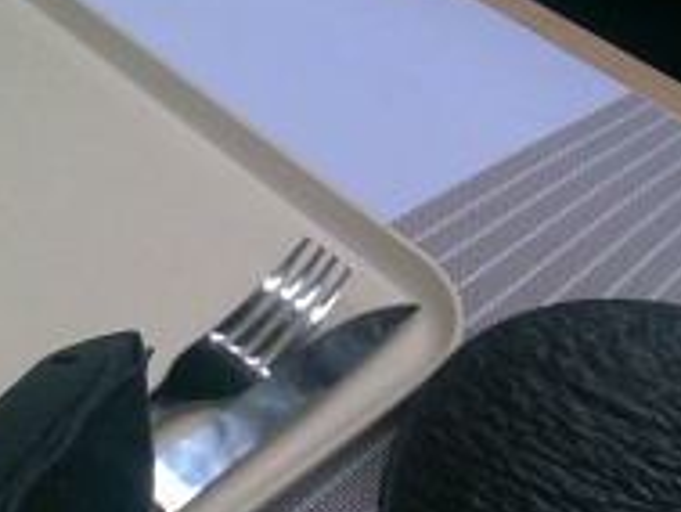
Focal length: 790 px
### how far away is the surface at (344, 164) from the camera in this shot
~31.6 cm

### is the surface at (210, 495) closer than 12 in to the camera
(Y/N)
Y

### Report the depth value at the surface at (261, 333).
~22.7 cm

